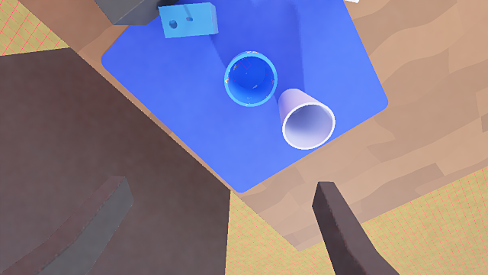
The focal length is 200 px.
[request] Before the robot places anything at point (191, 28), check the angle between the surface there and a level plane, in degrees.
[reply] 0 degrees
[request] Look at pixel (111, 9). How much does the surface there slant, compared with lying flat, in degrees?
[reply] 0 degrees
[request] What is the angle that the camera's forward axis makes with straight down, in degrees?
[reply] 29 degrees
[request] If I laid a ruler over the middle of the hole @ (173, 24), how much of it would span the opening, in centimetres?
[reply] 1 centimetre
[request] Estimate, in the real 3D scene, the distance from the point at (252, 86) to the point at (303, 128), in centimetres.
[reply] 12 centimetres
